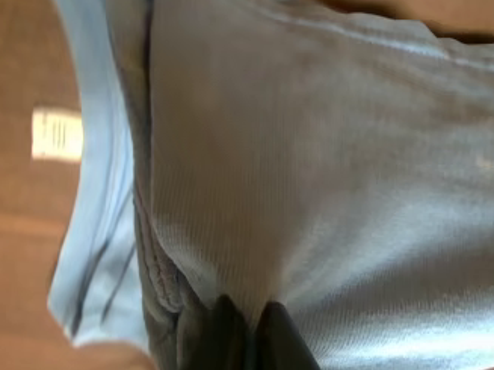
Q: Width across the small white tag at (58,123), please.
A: 0.9 inches
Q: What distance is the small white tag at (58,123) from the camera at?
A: 8.9 inches
